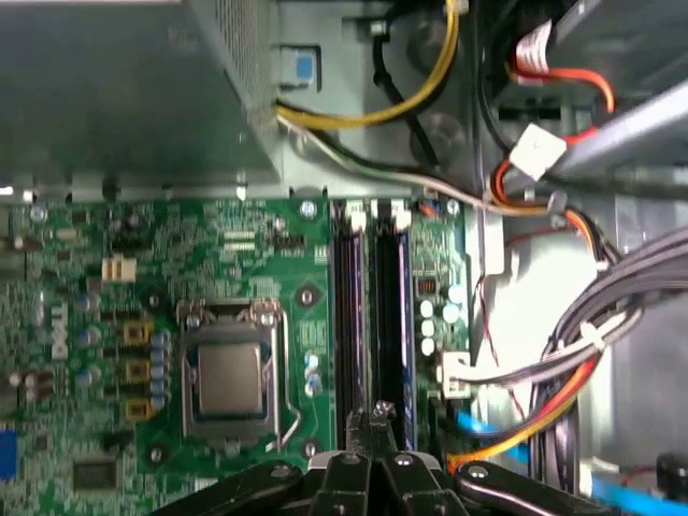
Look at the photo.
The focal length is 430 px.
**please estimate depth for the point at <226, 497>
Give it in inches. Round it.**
3 inches

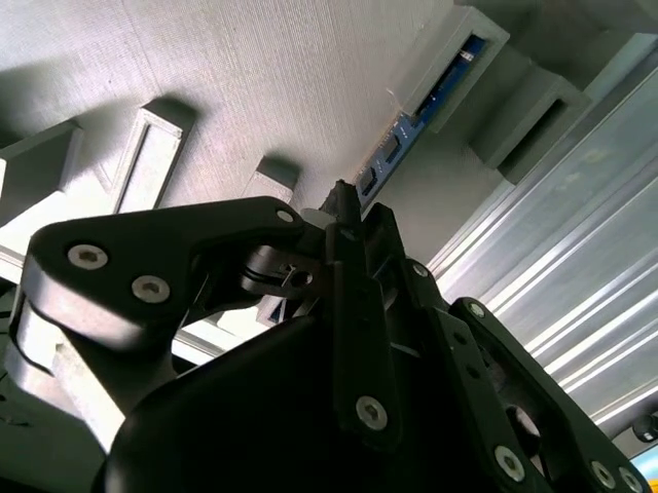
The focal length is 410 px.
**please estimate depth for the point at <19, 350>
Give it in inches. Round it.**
3 inches

